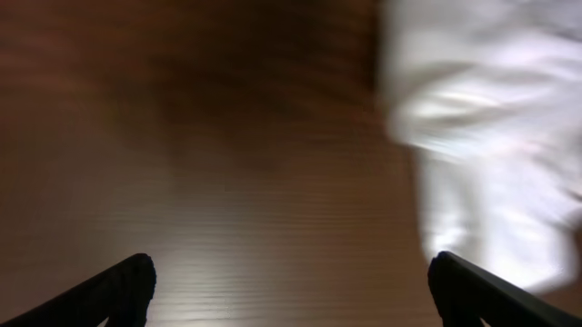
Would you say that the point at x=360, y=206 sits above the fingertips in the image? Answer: Yes.
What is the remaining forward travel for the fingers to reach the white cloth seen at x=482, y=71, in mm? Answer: Something like 175 mm.
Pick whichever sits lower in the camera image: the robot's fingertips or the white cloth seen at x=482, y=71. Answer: In the camera image, the robot's fingertips appear lower than the white cloth seen at x=482, y=71.
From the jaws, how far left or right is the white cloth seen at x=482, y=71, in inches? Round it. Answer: 6 in right, approximately.
